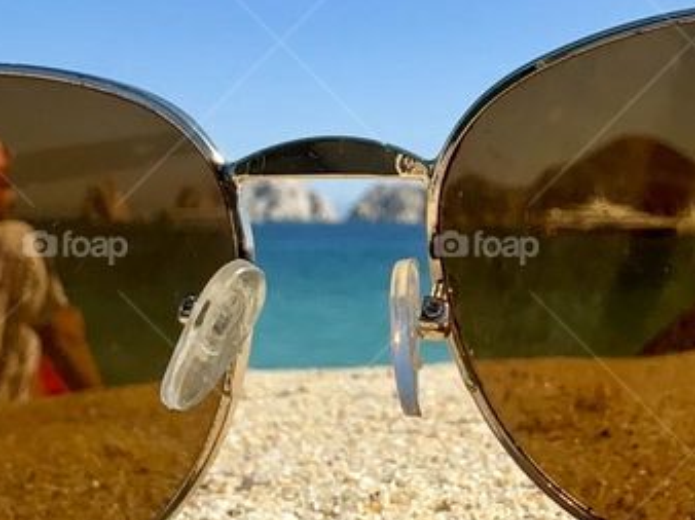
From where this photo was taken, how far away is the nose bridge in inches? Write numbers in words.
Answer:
five inches
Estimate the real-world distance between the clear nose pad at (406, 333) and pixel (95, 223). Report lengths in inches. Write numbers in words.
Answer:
one inch
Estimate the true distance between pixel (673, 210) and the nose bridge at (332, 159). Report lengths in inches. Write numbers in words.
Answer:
one inch
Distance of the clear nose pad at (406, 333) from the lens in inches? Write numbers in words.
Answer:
five inches
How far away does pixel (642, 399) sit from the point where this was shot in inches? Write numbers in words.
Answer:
five inches
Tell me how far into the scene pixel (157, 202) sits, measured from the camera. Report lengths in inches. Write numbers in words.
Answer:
five inches
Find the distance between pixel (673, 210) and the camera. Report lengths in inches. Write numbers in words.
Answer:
five inches
